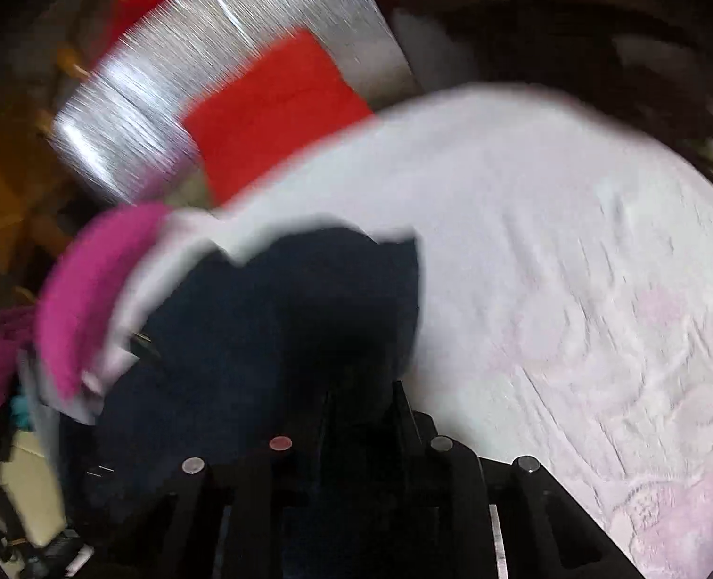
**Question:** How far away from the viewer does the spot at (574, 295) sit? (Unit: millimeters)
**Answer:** Around 140 millimeters.

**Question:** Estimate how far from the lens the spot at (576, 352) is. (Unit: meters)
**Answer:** Maybe 0.122 meters.

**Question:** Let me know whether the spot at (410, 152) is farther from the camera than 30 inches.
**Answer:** No

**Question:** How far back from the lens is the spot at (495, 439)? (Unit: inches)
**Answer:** 4.6 inches, roughly.

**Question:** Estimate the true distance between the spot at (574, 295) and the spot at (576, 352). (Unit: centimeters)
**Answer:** Estimated: 3.8 centimeters.

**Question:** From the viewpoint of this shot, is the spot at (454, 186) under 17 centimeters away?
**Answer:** No

